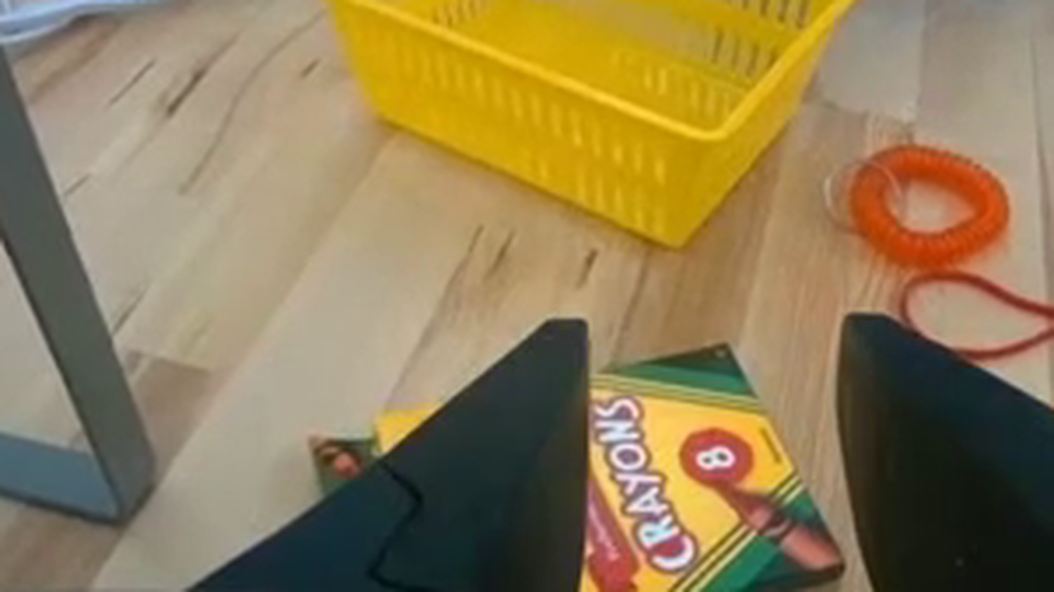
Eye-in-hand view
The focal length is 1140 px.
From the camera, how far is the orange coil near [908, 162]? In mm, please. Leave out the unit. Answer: 387
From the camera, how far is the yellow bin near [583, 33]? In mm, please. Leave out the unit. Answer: 440
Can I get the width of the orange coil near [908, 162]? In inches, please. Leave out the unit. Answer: 2.0
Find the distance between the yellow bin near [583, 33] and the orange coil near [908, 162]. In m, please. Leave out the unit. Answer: 0.135
